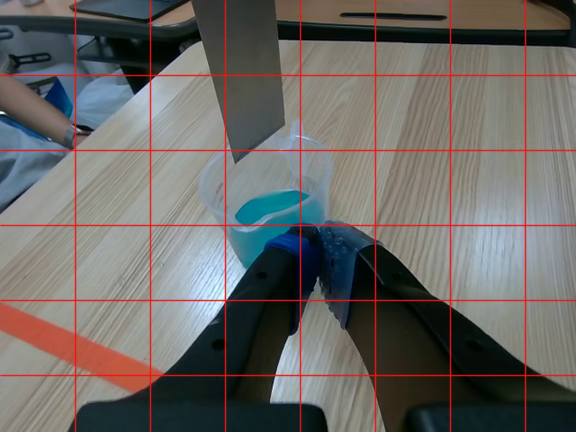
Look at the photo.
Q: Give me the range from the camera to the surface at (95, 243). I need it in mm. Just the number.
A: 341
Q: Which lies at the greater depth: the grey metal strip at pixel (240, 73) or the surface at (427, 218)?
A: surface at (427, 218)
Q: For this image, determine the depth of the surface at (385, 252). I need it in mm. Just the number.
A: 100
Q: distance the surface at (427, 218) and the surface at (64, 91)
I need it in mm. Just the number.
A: 2093
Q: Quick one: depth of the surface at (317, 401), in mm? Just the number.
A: 223
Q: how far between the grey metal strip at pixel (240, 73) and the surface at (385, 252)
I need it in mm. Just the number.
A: 126
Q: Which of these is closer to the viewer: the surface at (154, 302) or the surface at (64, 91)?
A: surface at (154, 302)
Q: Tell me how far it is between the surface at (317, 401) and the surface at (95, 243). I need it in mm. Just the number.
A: 255
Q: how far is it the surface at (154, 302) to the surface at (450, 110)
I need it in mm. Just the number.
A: 371
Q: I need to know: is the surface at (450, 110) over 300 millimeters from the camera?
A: Yes
